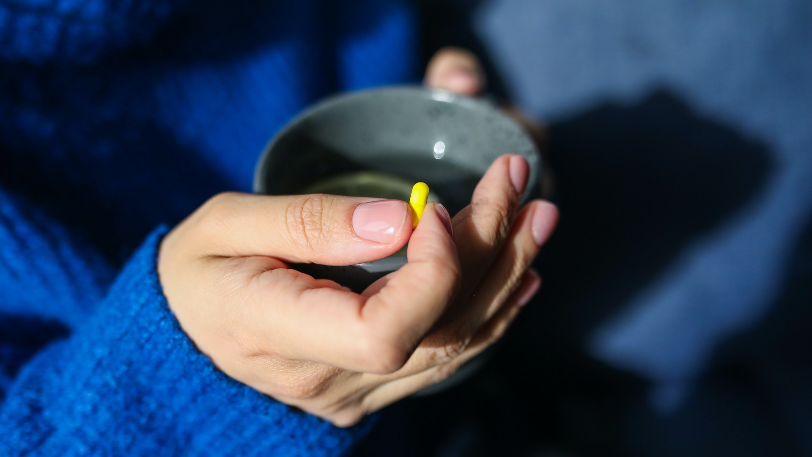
The physical length of the gray mug @ 390,155 comes to roughly 10.3 centimeters.
Along the camera's viewing axis, the gray mug @ 390,155 is 22.7 centimeters out.
